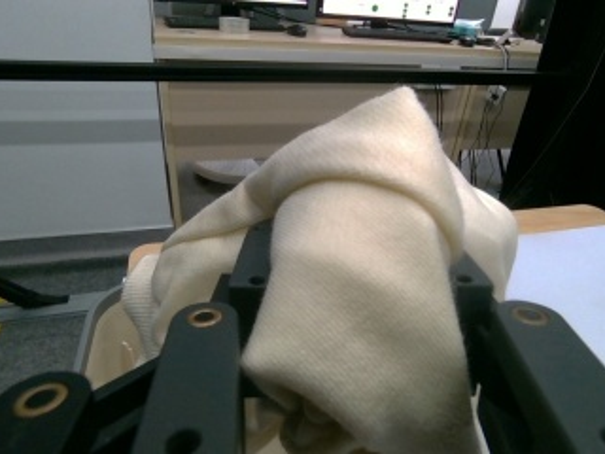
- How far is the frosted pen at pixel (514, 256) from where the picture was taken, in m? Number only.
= Frosted pen not found
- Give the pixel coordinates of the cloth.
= (352, 256)
